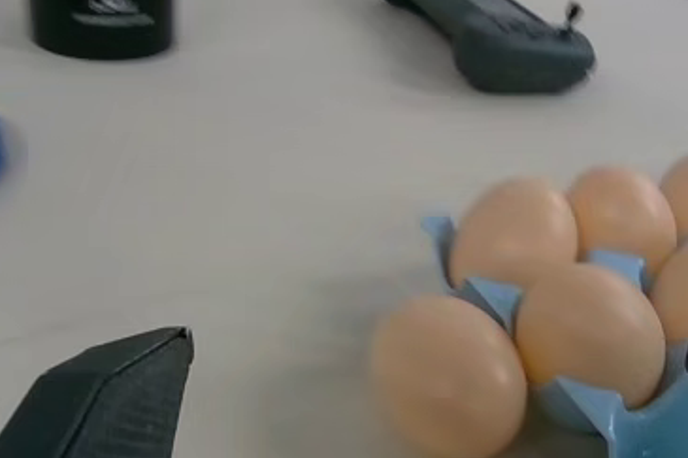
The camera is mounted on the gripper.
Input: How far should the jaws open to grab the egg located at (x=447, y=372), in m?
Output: Looks like 0.038 metres.
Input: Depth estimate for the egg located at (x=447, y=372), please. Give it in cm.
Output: The camera is 18.0 centimetres from the egg located at (x=447, y=372).
